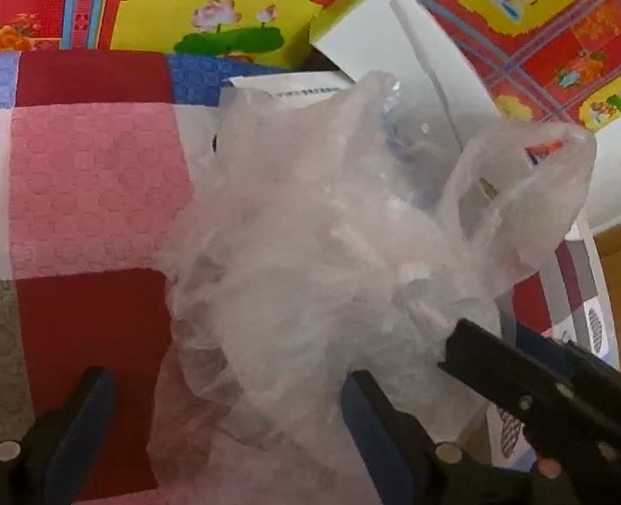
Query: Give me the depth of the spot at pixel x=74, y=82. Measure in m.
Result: 0.133
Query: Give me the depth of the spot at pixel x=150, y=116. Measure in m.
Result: 0.148
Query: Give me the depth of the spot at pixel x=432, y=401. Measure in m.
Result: 0.119
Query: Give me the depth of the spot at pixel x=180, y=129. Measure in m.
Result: 0.154
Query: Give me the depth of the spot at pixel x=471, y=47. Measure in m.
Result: 0.229
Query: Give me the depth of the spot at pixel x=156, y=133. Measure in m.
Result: 0.147
